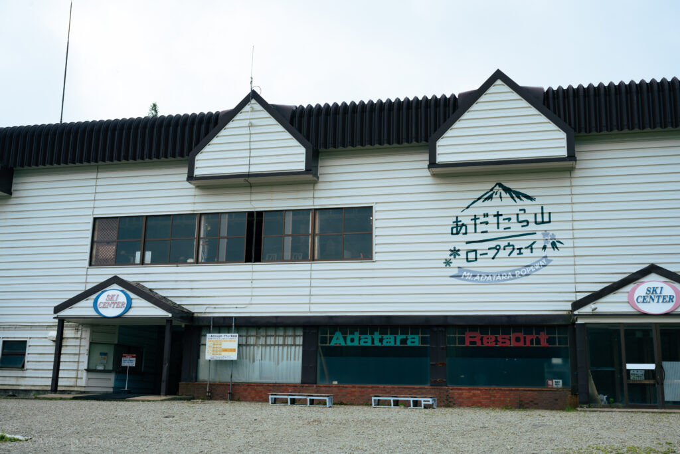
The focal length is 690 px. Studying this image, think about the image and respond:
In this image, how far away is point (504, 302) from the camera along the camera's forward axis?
19.9 m

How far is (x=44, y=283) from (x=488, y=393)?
15072 mm

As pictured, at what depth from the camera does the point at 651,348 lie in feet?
59.8

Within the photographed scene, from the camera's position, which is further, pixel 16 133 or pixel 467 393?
pixel 16 133

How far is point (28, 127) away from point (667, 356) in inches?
854

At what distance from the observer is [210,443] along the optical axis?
1230cm

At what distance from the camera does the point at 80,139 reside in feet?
77.6

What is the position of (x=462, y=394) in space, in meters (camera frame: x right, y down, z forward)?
(3.48, 4.76, 19.59)

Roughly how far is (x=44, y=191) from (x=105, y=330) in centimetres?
541

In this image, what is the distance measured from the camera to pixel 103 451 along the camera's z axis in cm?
1135

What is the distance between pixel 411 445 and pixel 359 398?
27.6ft

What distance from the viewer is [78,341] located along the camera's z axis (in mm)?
22922

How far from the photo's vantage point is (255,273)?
71.6ft

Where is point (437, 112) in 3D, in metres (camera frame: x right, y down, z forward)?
(2.97, -3.49, 21.05)

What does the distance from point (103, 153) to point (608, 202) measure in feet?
53.3

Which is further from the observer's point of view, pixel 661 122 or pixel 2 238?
pixel 2 238

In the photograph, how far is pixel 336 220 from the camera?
21703mm

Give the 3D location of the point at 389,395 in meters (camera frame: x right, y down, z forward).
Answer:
(1.43, 4.88, 19.92)

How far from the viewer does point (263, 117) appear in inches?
872

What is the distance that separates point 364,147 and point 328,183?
5.32 feet

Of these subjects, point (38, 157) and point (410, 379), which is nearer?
point (410, 379)
